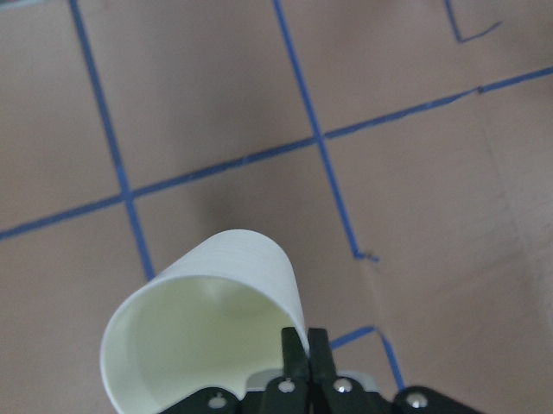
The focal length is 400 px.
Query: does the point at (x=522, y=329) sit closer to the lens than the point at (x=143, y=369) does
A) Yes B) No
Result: B) No
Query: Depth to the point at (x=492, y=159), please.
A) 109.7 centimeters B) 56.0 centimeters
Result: B) 56.0 centimeters
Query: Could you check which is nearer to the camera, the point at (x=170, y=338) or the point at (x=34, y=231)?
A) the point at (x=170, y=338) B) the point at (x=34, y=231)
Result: A) the point at (x=170, y=338)
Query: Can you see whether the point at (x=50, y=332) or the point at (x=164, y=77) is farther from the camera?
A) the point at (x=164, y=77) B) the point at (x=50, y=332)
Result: A) the point at (x=164, y=77)
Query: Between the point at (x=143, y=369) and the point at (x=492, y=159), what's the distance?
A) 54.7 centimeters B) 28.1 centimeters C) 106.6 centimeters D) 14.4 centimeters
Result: A) 54.7 centimeters
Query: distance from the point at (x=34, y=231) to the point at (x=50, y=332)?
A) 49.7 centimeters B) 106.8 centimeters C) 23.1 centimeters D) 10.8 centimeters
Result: D) 10.8 centimeters
